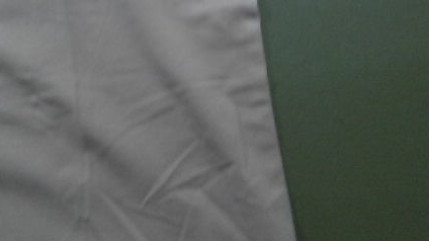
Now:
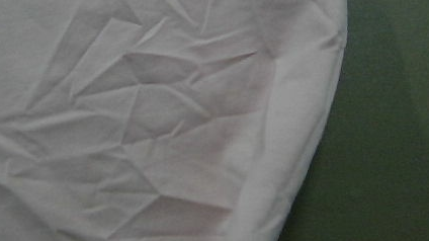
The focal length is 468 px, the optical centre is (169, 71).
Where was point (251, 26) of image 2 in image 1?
out of view
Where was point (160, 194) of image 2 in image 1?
out of view
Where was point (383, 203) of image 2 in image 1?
out of view
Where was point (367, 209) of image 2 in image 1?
out of view
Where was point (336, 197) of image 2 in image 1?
out of view
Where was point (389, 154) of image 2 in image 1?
out of view
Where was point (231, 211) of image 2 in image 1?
out of view
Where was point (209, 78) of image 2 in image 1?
out of view
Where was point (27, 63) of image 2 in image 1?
out of view
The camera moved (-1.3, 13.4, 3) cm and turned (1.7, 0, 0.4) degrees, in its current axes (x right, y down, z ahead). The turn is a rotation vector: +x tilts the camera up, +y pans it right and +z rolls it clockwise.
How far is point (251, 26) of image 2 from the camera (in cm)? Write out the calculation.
Same point in image 1: out of view, so can't triangulate
Estimated depth ~ 21.2 cm
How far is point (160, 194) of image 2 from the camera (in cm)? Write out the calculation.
Same point in image 1: out of view, so can't triangulate
Estimated depth ~ 20.6 cm
